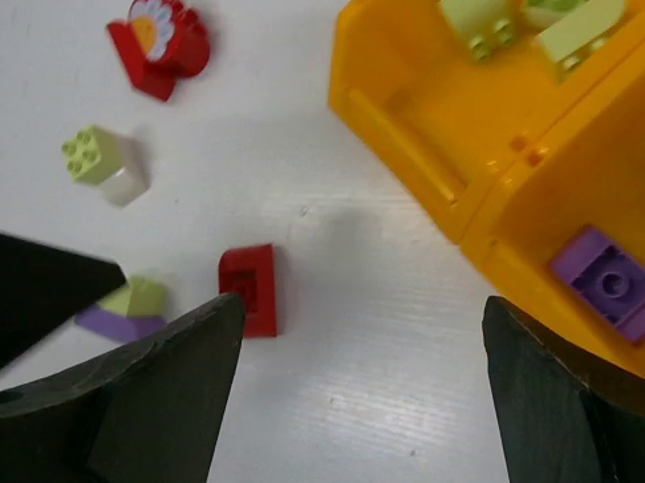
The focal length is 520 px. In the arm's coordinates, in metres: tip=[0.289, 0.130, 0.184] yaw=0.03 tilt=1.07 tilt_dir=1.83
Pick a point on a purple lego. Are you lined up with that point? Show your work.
Purple lego: at (591, 264)
Where the gripper would land if lowered straight down: (481, 315)
Offset right in the image ≈ 0.061 m
Offset up in the image ≈ 0.025 m
Image right, in the arm's axes = (cos(yaw), sin(yaw)) = (cos(0.03), sin(0.03)) = (1.000, 0.030)
Image up, in the arm's axes = (-sin(yaw), cos(yaw)) = (-0.030, 1.000)
Move = offset right × image right + offset up × image up = 0.061 × (1.000, 0.030) + 0.025 × (-0.030, 1.000) = (0.060, 0.027) m
New position = tip + move = (0.289, 0.130) + (0.060, 0.027) = (0.349, 0.157) m
Length of the move = √(0.060² + 0.027²) = 0.066 m
Lined up (within 0.02 m)? 0.066 ≥ 0.02, so no
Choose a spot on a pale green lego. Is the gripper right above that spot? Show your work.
Pale green lego: at (477, 9)
Where the gripper would land if lowered straight down: (481, 315)
Offset right in the image ≈ 0.012 m
Offset up in the image ≈ 0.160 m
Image right, in the arm's axes = (cos(yaw), sin(yaw)) = (cos(0.03), sin(0.03)) = (1.000, 0.030)
Image up, in the arm's axes = (-sin(yaw), cos(yaw)) = (-0.030, 1.000)
Move = offset right × image right + offset up × image up = 0.012 × (1.000, 0.030) + 0.160 × (-0.030, 1.000) = (0.007, 0.160) m
New position = tip + move = (0.289, 0.130) + (0.007, 0.160) = (0.296, 0.290) m
Length of the move = √(0.007² + 0.160²) = 0.160 m
Lined up (within 0.02 m)? 0.160 ≥ 0.02, so no
